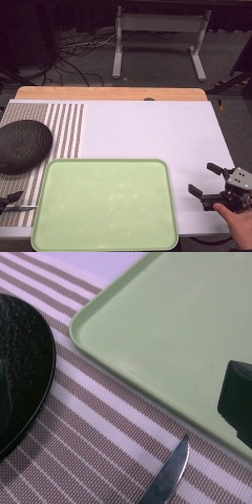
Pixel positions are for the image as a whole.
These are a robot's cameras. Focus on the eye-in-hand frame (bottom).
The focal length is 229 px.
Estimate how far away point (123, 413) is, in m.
0.190
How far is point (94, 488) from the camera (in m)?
0.161
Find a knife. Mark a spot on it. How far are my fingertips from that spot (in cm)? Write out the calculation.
Where the fingertips would meet: at (108, 368), depth ≈ 10.8 cm
Knife: at (169, 472), depth ≈ 16.0 cm
Forward = object depth - fingertip depth = 16.0 - 10.8 = 5.2 cm
Right of the fingertips ≈ 4.5 cm
Down from the fingertips ≈ 7.2 cm
Total distance = √(forward² + right² + down²) = √(5.2² + 4.5² + 7.2²) = 10.0 cm
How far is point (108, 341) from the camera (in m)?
0.226
